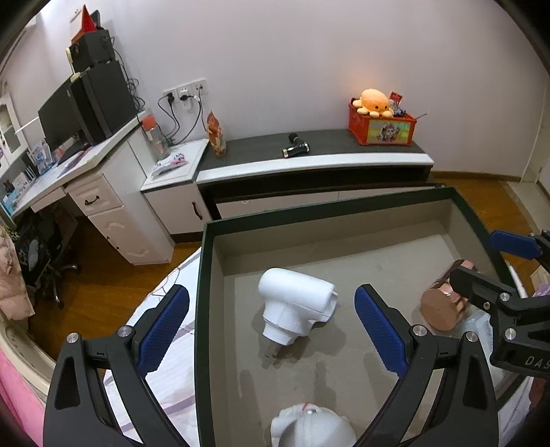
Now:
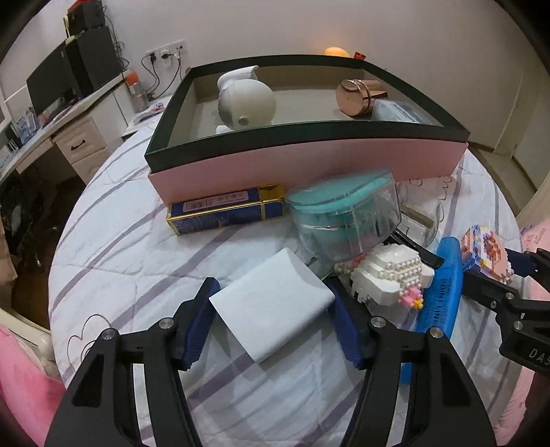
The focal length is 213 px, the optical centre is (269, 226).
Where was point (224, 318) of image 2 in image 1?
out of view
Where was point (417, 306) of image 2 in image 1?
out of view
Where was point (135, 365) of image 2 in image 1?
out of view
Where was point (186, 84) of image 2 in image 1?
[207, 285]
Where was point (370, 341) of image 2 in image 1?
on the gripper
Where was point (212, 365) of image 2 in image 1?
out of view
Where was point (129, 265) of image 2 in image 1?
out of view
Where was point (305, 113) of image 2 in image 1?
hidden
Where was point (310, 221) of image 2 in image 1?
out of view
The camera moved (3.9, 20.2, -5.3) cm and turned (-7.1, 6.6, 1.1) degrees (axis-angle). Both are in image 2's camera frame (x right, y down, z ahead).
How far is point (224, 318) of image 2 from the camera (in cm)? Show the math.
Same point in image 1: out of view, so can't triangulate
Depth ≈ 8.6 cm
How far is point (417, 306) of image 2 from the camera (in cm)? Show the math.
Same point in image 1: out of view, so can't triangulate
Depth ≈ 7.7 cm
